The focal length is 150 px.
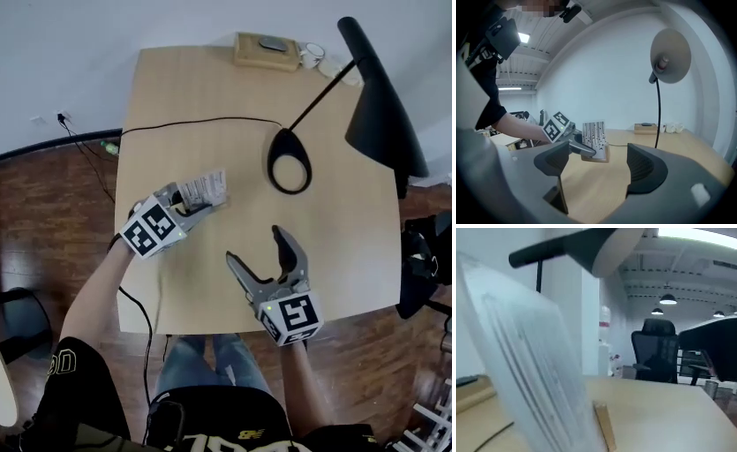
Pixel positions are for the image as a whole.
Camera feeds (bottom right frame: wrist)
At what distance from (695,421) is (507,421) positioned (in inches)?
22.81

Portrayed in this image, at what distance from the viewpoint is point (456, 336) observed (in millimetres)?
487

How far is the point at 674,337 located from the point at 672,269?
10.744 ft

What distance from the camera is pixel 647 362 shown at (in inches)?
55.90

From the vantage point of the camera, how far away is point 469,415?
369 millimetres

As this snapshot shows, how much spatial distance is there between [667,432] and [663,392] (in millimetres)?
294

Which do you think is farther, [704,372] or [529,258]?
[704,372]

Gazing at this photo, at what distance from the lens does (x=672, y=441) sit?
30.2 cm

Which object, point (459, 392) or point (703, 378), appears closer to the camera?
point (459, 392)

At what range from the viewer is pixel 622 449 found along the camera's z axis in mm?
277

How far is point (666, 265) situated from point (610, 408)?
4.36 meters

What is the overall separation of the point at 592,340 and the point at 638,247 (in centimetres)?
243.2

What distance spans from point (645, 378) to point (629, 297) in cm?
376.0

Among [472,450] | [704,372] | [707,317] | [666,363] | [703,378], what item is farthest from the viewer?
[707,317]

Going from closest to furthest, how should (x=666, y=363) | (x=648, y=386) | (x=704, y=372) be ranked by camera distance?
1. (x=648, y=386)
2. (x=704, y=372)
3. (x=666, y=363)

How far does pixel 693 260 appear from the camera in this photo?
10.724 feet

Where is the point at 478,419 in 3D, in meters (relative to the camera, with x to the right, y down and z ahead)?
(-0.366, 0.225, 0.354)

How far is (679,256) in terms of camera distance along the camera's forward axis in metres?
2.93

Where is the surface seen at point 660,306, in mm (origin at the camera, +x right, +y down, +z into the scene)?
(1896, -1049, 4570)

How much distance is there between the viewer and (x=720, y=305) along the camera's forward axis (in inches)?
165.07

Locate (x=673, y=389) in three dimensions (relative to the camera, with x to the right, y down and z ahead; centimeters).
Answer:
(36.7, 21.9, 65.8)

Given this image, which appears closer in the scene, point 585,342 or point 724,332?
point 724,332

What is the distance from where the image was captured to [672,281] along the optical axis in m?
4.13
